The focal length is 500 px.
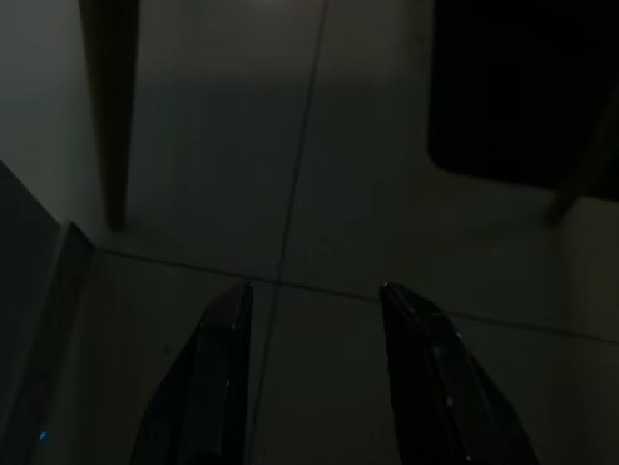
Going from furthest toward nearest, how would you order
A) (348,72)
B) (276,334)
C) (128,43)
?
(348,72), (276,334), (128,43)

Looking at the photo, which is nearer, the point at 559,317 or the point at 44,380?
the point at 44,380

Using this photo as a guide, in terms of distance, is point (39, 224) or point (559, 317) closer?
point (39, 224)

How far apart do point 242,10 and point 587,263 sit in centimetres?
72.0

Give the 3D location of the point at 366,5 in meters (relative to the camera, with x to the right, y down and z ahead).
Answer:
(0.103, -0.412, 0.921)

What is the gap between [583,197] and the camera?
33.53 inches

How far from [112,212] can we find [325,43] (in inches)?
18.54

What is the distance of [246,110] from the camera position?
2.722 ft

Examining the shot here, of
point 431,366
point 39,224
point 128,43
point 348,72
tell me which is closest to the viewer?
point 431,366

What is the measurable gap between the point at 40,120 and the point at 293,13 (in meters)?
0.472

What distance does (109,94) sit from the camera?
18.95 inches

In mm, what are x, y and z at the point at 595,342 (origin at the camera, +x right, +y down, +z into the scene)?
(438, 169, 784)

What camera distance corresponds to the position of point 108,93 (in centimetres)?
48.0

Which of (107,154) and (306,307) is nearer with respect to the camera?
(107,154)

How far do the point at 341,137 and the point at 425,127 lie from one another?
0.145 metres

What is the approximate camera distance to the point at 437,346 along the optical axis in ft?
0.273

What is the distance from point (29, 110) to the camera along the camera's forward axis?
790 mm

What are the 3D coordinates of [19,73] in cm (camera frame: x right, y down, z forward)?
(-48.6, -26.7, 81.1)

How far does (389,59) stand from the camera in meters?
0.889

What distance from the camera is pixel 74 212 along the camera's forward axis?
0.739m

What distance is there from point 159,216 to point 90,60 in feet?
1.097

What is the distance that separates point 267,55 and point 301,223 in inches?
12.23

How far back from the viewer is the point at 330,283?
74.9cm
